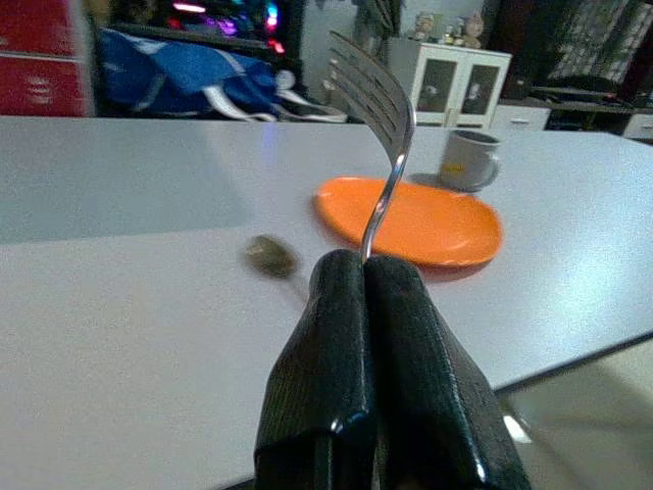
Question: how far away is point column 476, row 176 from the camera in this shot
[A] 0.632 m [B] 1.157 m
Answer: A

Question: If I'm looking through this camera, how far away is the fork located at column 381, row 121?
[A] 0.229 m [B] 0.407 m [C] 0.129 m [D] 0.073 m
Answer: C

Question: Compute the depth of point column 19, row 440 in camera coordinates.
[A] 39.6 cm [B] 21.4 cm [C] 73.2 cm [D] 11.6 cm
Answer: B

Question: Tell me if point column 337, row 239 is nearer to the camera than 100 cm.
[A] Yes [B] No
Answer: A

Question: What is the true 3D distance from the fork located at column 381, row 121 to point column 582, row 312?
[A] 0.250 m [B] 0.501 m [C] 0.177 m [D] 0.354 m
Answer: D

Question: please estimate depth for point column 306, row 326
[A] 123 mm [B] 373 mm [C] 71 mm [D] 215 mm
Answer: C

